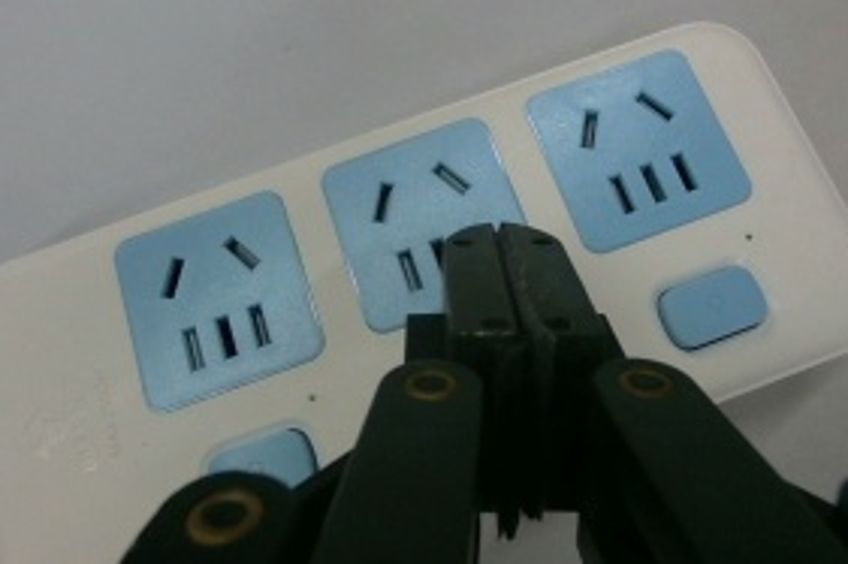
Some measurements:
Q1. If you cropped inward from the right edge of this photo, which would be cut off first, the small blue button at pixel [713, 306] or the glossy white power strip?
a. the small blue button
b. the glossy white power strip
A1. a.

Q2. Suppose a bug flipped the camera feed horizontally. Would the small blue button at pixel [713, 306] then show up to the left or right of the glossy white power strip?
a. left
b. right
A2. a.

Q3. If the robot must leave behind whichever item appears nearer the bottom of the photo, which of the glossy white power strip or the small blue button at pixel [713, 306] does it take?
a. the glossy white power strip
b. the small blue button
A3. b.

